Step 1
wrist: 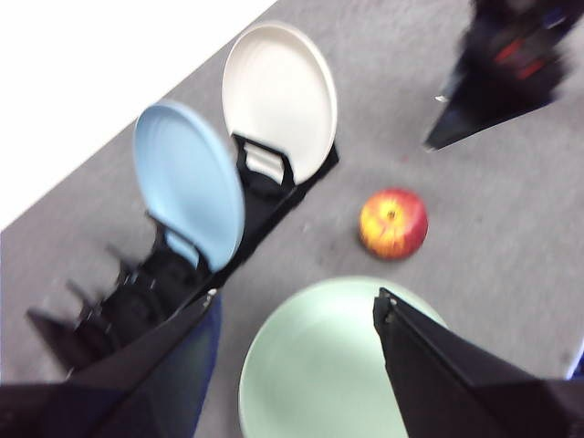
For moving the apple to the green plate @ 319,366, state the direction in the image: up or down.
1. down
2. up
1
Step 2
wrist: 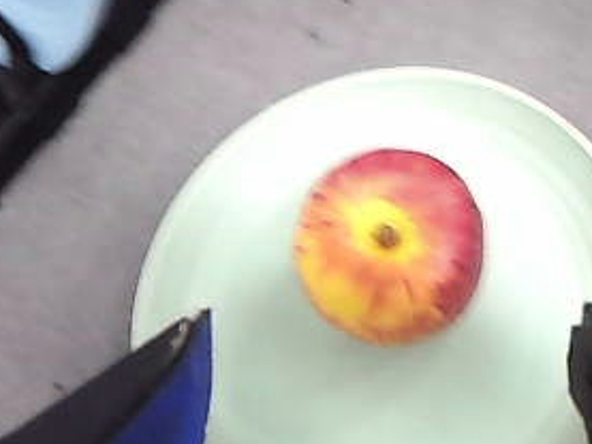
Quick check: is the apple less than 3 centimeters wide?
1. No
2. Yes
1
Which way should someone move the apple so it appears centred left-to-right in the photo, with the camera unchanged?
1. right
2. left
2
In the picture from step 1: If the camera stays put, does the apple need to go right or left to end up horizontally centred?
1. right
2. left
2
